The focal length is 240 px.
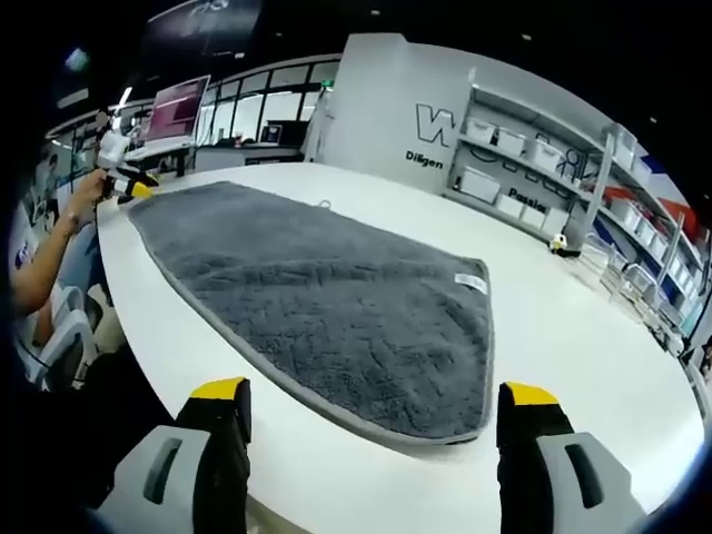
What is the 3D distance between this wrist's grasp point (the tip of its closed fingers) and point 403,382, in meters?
0.04

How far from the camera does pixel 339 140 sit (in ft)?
8.59

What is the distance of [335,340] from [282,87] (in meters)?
4.95

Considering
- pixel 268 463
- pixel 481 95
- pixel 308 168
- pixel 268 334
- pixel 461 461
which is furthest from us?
pixel 481 95

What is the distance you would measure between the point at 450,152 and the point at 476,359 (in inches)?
108.77

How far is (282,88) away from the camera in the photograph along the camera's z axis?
311.9 cm

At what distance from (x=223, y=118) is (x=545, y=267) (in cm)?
628.3

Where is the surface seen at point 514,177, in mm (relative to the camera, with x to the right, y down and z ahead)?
(1639, -1142, 2137)

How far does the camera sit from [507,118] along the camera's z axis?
186.8cm

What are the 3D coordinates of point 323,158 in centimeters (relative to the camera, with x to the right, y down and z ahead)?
(-61.7, -157.0, 277.4)

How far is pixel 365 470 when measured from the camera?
4.05 inches

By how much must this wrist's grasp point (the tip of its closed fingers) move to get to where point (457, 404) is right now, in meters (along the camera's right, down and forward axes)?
(0.054, 0.039, 0.021)

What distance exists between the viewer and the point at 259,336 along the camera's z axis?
0.550 feet

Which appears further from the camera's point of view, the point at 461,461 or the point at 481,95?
the point at 481,95

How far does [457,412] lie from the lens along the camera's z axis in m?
0.14

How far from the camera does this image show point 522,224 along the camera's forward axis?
1.86 m

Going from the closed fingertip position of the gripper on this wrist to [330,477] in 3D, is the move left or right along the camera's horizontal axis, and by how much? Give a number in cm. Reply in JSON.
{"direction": "left", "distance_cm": 3.3}

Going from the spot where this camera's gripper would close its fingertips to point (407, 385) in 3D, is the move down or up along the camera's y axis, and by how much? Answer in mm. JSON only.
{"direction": "down", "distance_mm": 23}

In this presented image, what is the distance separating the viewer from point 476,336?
216 millimetres

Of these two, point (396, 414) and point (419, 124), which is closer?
point (396, 414)

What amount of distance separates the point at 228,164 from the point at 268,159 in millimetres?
470

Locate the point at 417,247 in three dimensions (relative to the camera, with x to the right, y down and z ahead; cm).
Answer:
(7.7, -4.9, 37.4)

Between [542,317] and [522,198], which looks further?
[522,198]

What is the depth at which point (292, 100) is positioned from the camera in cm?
319.5

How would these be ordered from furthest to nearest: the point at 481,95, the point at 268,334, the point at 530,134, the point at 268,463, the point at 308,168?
the point at 530,134 → the point at 481,95 → the point at 308,168 → the point at 268,334 → the point at 268,463

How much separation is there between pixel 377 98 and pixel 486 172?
5.208ft

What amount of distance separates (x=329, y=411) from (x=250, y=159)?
2640 millimetres
